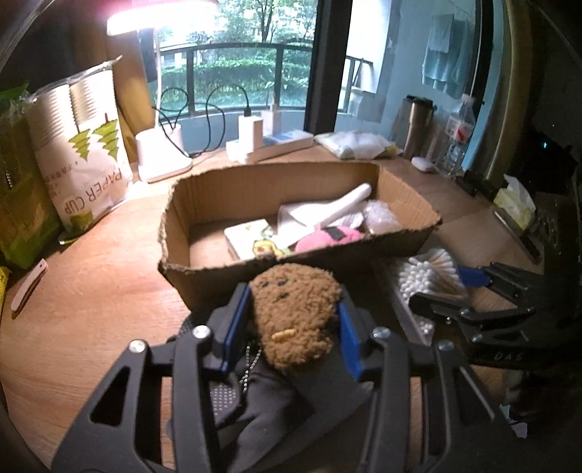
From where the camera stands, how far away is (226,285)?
149 millimetres

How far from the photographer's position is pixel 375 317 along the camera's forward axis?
183 millimetres

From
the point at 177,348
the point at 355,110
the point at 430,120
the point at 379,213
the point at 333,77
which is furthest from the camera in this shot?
the point at 355,110

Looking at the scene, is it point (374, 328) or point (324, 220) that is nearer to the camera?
point (374, 328)

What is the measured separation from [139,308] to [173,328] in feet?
0.14

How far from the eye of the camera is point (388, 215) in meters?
0.23

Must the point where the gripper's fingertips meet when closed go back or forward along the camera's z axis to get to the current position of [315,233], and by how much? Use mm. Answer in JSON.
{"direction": "forward", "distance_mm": 86}

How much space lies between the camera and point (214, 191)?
0.23m

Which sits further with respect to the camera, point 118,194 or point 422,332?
point 118,194

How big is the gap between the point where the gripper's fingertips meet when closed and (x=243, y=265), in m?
0.03

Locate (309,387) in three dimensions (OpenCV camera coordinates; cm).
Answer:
(1.4, 10.1, 12.2)

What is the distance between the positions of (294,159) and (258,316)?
0.37 m

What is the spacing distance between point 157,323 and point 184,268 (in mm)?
82

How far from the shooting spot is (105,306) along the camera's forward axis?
0.16 metres

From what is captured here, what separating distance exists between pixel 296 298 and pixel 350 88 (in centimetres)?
242.2

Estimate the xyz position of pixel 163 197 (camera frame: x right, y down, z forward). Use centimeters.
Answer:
(-19.1, -5.7, 29.8)

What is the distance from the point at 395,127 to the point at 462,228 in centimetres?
33.8

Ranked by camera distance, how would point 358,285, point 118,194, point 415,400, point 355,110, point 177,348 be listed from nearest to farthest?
1. point 177,348
2. point 415,400
3. point 358,285
4. point 118,194
5. point 355,110

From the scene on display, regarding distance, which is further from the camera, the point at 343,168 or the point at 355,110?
the point at 355,110

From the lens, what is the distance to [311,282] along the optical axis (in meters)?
0.11

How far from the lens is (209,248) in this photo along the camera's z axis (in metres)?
0.22

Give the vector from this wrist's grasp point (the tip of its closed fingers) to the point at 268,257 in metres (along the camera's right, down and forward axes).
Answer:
(-0.012, -0.021, 0.010)

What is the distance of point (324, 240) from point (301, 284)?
0.10m

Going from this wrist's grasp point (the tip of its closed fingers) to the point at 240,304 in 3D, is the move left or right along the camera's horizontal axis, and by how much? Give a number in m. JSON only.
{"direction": "left", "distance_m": 0.023}

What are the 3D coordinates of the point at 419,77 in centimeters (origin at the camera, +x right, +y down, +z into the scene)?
(119.0, -142.5, 138.2)

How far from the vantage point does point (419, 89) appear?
1.44m

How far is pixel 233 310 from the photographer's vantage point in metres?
0.09
